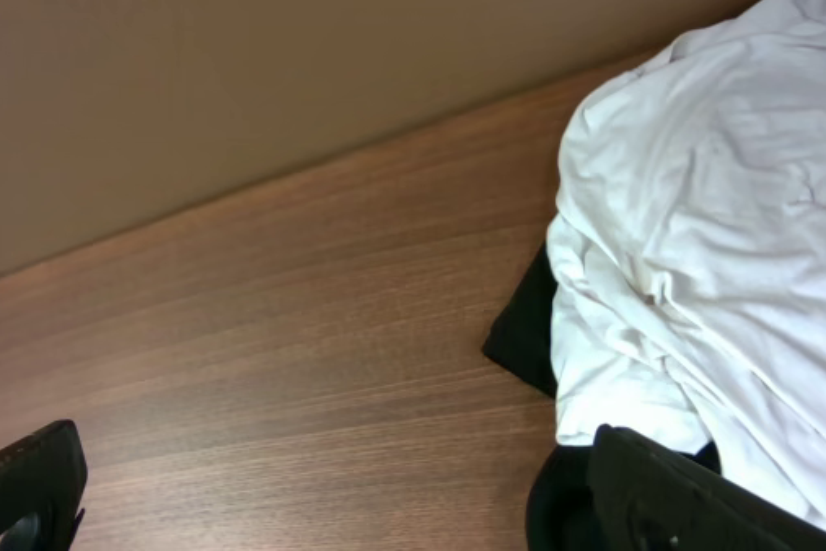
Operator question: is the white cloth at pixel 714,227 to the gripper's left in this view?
No.

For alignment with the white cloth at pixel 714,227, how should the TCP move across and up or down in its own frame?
Right: 21.2 cm, down: 4.0 cm.

